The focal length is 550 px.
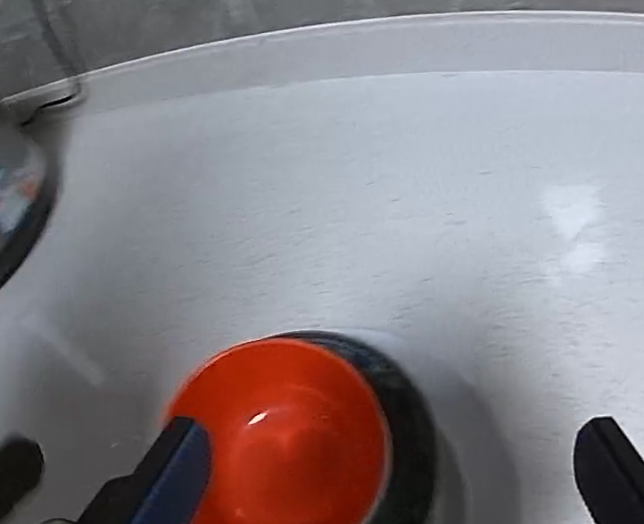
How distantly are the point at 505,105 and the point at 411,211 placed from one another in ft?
0.470

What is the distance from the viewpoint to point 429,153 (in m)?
0.432

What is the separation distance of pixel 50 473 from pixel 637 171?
0.495 metres

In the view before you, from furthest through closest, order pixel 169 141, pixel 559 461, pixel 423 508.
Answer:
pixel 169 141, pixel 559 461, pixel 423 508

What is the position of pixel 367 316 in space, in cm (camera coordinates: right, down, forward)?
(2.9, 3.5, 35.4)

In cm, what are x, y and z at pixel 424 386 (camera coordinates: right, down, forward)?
(6.0, 7.3, 31.2)

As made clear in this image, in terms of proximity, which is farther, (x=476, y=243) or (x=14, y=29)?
(x=14, y=29)

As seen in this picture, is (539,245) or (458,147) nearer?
(539,245)

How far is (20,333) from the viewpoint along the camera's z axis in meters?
0.445

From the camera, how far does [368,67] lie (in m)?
0.515

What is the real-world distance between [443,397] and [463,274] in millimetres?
89

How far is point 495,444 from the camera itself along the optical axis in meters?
0.278

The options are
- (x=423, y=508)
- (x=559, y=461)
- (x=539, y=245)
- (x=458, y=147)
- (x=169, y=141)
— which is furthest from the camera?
(x=169, y=141)

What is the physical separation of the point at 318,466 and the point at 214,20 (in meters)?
0.462

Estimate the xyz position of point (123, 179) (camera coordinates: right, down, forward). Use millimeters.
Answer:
(-208, -85, 539)

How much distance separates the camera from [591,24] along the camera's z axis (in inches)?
16.20

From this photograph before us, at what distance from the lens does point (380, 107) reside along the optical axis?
19.17 inches

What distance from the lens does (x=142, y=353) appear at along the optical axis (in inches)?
15.31

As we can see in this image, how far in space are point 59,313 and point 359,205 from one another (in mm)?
278

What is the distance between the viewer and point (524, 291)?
0.330 metres

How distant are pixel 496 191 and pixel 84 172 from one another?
446mm

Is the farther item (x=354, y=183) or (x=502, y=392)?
(x=354, y=183)

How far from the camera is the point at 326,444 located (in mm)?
243
